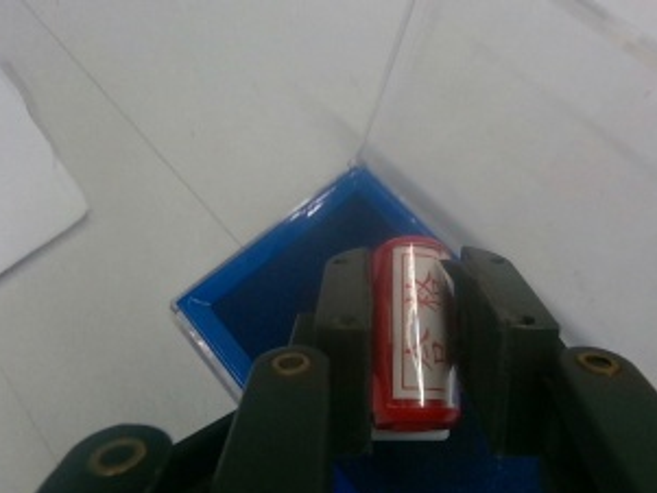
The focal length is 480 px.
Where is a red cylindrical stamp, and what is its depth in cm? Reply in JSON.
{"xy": [415, 395], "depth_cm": 8.4}
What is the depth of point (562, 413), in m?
0.067
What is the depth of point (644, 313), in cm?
17.3
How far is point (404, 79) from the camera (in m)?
0.217
